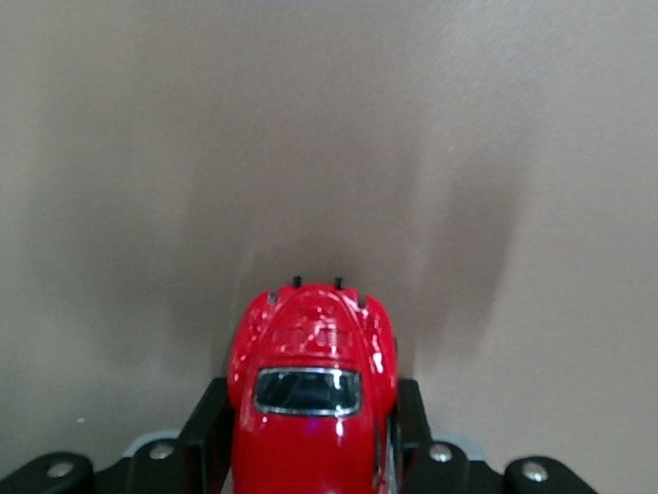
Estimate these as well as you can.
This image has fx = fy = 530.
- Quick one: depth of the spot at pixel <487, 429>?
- 16.3 cm
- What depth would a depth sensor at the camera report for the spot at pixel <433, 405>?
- 16.2 cm
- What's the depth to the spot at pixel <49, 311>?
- 16.0 cm
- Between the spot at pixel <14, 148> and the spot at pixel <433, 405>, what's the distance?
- 14.4 cm
